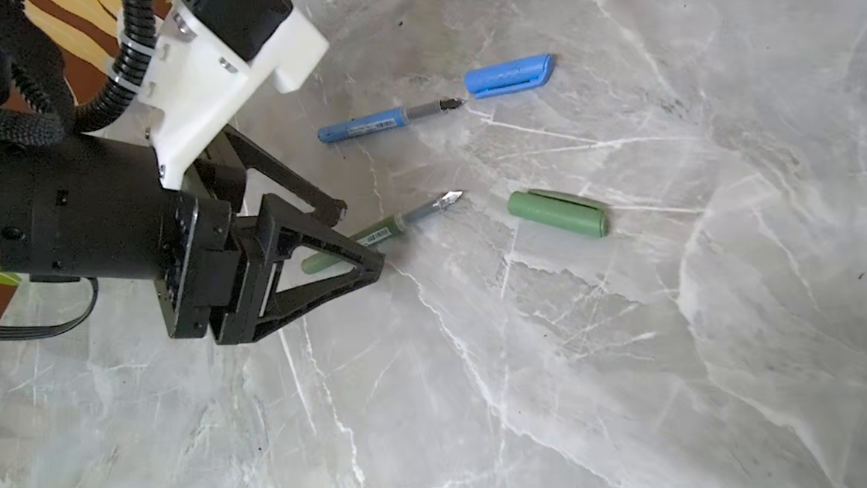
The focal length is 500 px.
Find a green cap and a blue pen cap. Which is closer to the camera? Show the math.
Green cap: pixel (549, 208), depth ≈ 27.2 cm
Blue pen cap: pixel (524, 73), depth ≈ 31.1 cm
Compare the depths: 27.2 < 31.1
Closer: green cap
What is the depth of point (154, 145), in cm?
22.1
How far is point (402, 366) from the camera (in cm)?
29.3
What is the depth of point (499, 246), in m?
0.290
